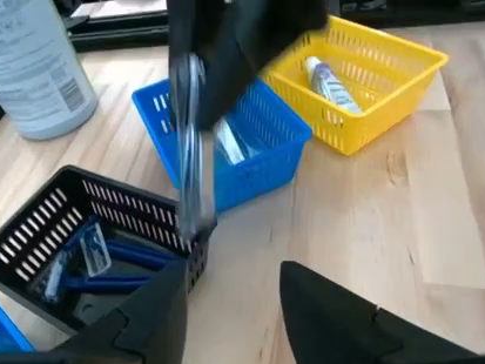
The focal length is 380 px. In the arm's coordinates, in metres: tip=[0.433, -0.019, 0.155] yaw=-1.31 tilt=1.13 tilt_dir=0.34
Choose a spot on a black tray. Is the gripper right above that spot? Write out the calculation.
Black tray: at (76, 254)
Going straight down, the gripper lands: below the picture
Error right in the picture ≈ -0.138 m
Error up in the picture ≈ 0.135 m
Picture right, in the arm's axes = (cos(yaw), sin(yaw)) = (cos(-1.31), sin(-1.31)) = (0.258, -0.966)
Picture up, in the arm's axes = (-sin(yaw), cos(yaw)) = (0.966, 0.258)
Move = error right × picture right + error up × picture up = -0.138 × (0.258, -0.966) + 0.135 × (0.966, 0.258) = (0.095, 0.168) m
Target = tip + move = (0.433, -0.019) + (0.095, 0.168) = (0.528, 0.149) m
Length of the move = √(0.095² + 0.168²) = 0.193 m
Lined up (within 0.02 m)? 0.193 ≥ 0.02, so no
